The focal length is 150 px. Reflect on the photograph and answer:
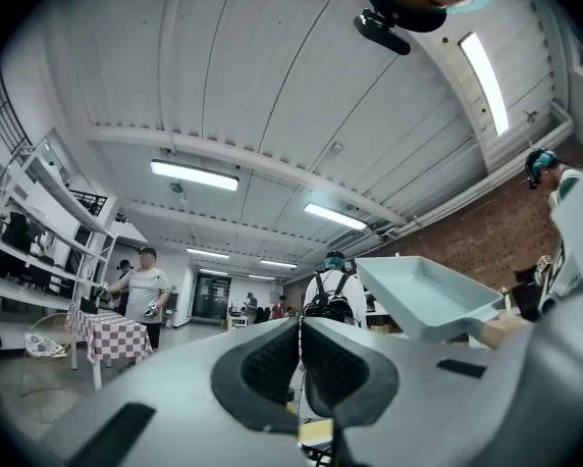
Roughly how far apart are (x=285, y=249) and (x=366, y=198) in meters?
2.95

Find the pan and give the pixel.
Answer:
[422,295]

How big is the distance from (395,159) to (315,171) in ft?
3.87

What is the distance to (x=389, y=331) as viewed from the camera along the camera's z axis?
2310mm

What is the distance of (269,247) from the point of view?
4726mm

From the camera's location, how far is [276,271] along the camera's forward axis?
5.40 metres

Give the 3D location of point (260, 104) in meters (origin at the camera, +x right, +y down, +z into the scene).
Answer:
(-0.335, -1.354, 1.346)

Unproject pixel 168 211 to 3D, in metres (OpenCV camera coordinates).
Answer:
(-2.832, -0.531, 3.039)

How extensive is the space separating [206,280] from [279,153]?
5.31 metres

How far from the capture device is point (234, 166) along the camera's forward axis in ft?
6.92

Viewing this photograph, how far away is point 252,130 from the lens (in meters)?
1.62

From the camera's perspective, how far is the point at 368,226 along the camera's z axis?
3354 millimetres

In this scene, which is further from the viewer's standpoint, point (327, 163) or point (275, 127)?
point (327, 163)

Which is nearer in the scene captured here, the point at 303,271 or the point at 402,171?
the point at 402,171

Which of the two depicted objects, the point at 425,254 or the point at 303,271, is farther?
the point at 303,271

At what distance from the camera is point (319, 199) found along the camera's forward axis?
8.939ft

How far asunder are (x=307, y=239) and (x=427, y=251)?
289.2cm

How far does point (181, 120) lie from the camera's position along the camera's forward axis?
141.4 centimetres
